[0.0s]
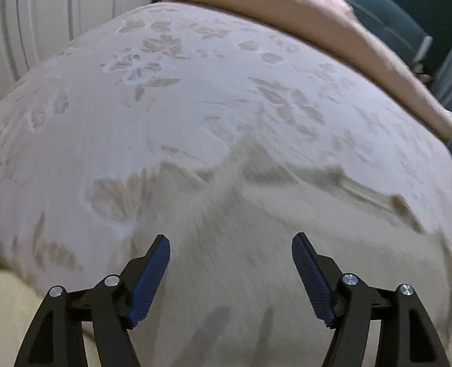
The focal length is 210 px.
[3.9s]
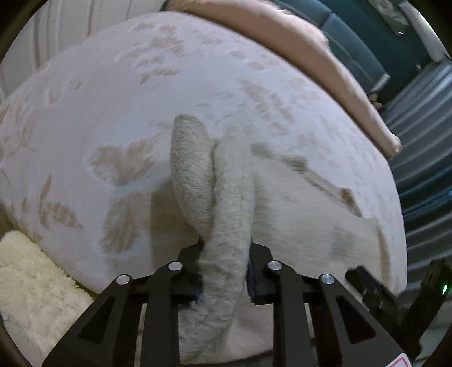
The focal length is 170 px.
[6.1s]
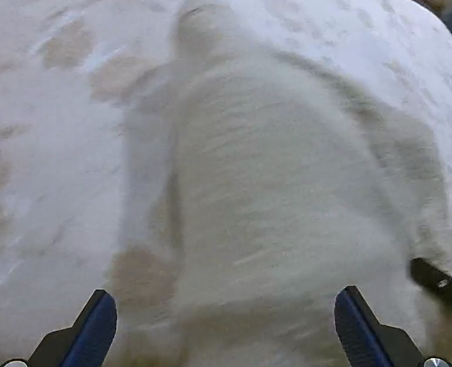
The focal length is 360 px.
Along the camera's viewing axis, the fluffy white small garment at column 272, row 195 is 19 cm out.
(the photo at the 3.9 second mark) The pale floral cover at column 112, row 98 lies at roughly 17 cm from the camera.
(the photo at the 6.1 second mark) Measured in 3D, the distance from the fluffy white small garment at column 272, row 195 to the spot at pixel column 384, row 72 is 45 cm.
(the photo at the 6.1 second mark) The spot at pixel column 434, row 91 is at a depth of 63 cm.
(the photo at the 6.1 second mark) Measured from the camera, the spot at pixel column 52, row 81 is 24 cm away.
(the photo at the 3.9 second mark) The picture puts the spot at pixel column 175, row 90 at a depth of 22 cm.
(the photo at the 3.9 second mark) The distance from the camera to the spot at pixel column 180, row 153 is 11 cm.
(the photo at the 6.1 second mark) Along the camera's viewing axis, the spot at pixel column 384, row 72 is 53 cm out.
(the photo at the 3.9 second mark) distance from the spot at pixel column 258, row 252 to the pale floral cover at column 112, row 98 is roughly 24 cm
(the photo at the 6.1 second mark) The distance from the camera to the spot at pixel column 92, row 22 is 29 cm.
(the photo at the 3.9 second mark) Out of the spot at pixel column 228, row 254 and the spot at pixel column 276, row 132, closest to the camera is the spot at pixel column 228, row 254.
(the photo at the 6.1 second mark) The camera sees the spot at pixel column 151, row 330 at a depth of 20 cm.
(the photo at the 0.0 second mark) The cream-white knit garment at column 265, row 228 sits 19 cm from the camera.
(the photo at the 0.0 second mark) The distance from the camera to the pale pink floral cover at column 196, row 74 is 29 cm.
